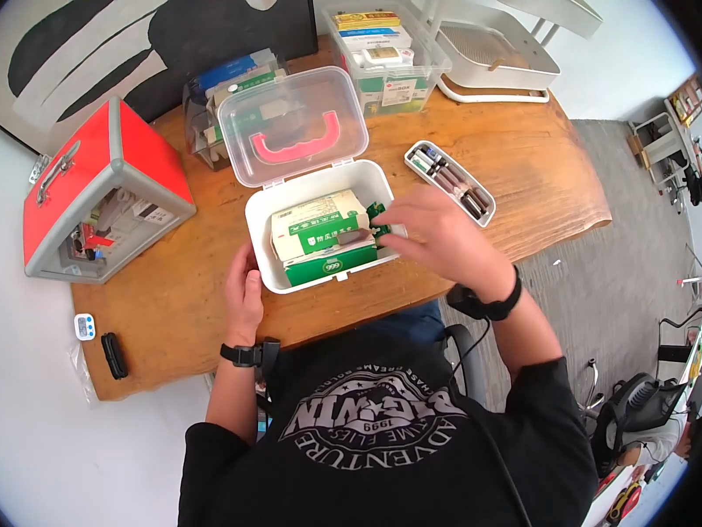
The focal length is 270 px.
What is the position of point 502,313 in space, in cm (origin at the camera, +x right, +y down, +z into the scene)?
(19.7, 6.5, 30.6)

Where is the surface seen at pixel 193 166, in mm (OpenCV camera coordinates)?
(-342, -213, 489)

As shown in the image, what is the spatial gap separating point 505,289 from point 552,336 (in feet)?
0.440

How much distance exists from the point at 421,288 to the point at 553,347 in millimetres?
264

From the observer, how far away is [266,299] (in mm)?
472

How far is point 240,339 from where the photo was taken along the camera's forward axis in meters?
0.399

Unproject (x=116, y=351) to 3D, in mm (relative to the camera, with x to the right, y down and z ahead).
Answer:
(-523, 205, 411)

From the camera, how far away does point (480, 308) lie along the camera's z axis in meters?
0.327

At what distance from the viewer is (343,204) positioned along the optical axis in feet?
1.393

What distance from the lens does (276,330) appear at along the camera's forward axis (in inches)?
18.20

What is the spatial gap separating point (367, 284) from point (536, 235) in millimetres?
408

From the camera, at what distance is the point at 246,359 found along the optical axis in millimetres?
401

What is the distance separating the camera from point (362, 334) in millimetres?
581

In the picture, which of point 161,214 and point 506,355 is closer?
point 506,355

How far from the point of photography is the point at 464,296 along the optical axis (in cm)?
34.2

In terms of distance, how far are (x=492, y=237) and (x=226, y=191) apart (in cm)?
54.9

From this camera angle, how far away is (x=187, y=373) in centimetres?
44.3

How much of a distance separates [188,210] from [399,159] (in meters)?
0.430

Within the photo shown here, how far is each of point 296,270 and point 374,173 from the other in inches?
7.41
